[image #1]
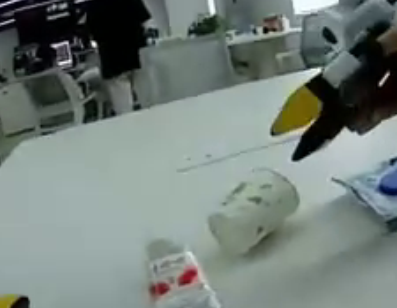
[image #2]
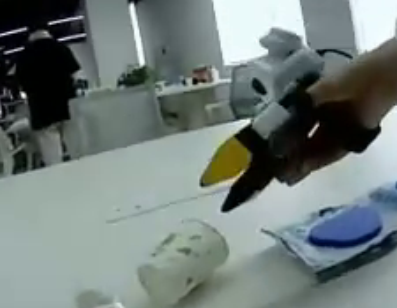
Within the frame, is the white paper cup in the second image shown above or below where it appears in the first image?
below
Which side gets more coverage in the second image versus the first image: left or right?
right
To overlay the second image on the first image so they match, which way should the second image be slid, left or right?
right
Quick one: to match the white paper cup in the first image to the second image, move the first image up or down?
down
